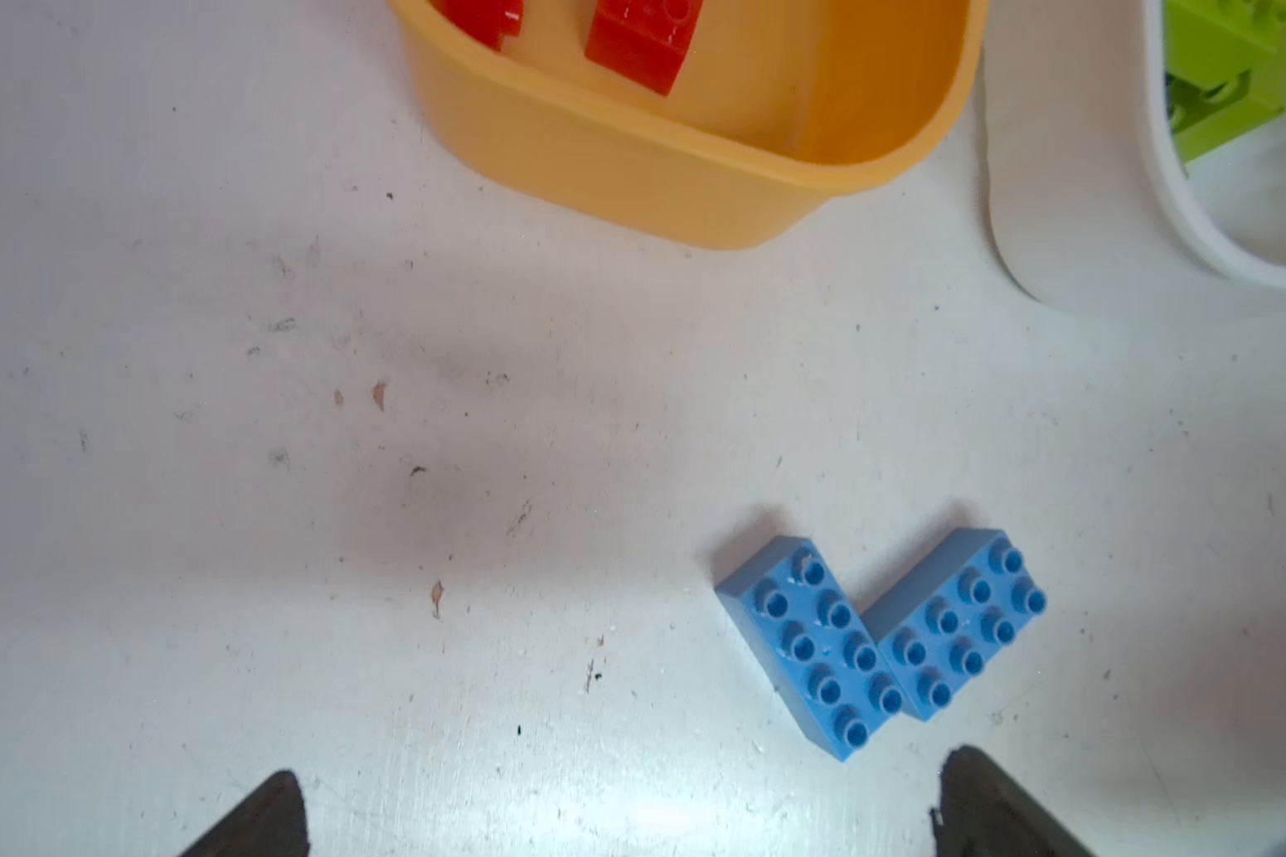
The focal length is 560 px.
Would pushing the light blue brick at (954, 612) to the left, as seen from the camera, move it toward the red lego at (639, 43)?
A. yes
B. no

A

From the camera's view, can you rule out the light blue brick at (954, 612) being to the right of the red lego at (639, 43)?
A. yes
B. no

B

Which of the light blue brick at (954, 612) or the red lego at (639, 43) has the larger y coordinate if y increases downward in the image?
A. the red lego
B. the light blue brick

B

